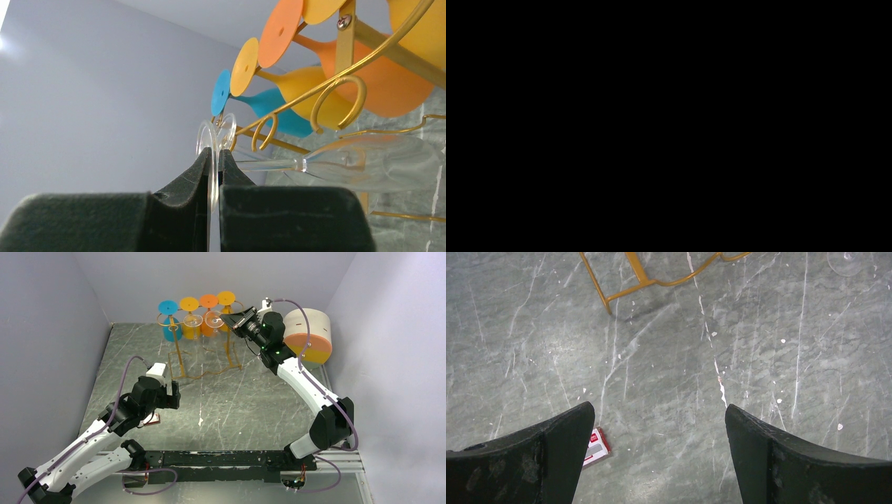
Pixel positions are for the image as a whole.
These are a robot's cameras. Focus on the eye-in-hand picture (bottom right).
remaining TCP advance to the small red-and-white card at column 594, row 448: 3.3 cm
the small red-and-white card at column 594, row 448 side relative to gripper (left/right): left
